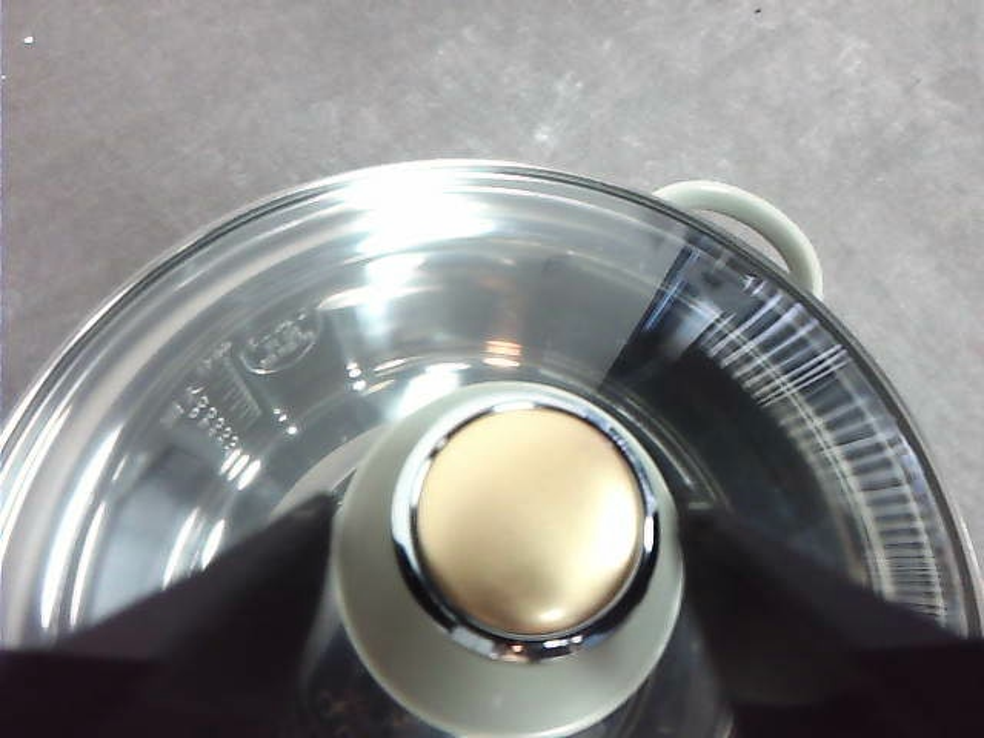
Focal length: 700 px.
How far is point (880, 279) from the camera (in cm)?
38.1
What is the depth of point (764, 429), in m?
0.219
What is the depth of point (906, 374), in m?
0.359
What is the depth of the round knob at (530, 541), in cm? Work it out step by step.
Real size ≈ 3.9 cm
Opposite edges: (530, 409), (530, 635)
Size in pixels = 635 - 409 = 226 px
Distance from the camera = focal length · real size / size in pixels = 700 · 3.9 / 226 = 12.1 cm
